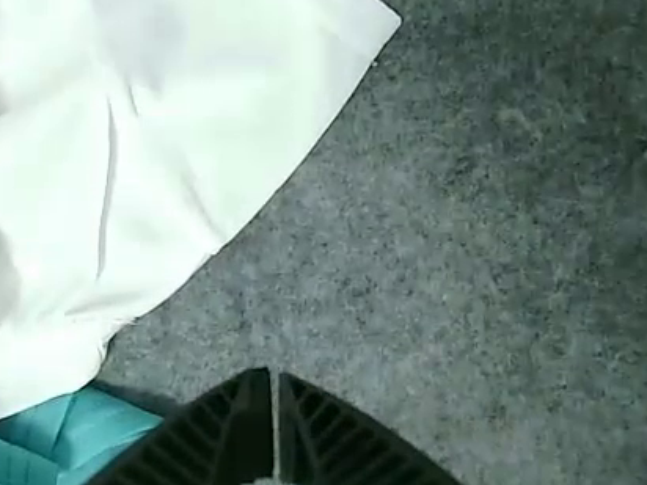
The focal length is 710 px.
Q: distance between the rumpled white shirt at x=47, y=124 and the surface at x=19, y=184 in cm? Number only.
2.2
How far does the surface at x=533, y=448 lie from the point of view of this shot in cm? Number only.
25.4
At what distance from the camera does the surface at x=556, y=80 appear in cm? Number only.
21.8
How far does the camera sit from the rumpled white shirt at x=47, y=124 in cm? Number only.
22.4
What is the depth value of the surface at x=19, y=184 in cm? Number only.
22.8
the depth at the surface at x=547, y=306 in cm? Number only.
23.9
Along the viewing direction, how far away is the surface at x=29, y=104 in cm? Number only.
22.2
